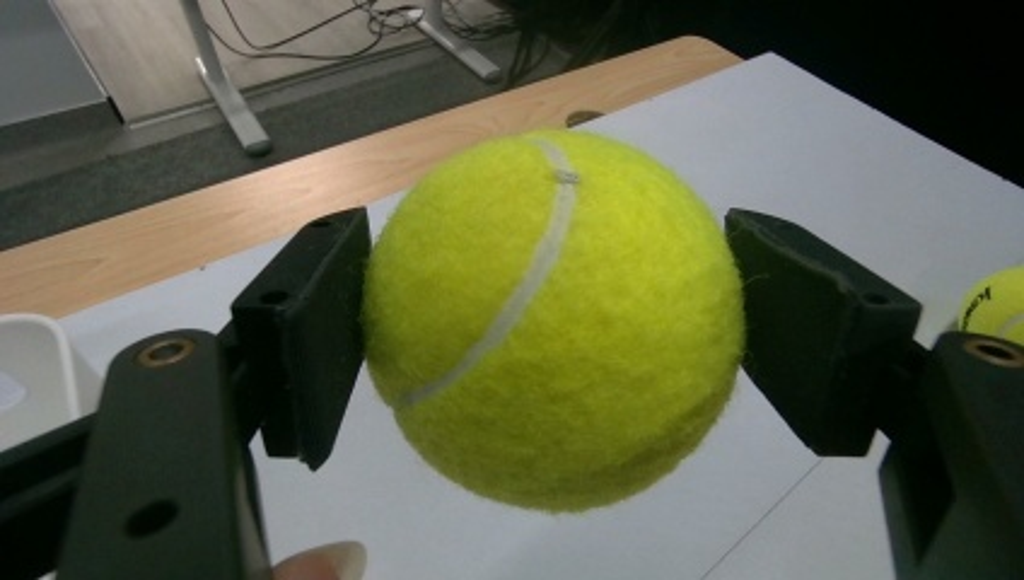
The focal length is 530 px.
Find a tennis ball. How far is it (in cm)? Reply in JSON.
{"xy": [551, 298], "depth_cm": 6.2}
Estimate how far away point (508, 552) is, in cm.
23.7
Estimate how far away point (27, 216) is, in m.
1.230
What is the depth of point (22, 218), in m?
1.225
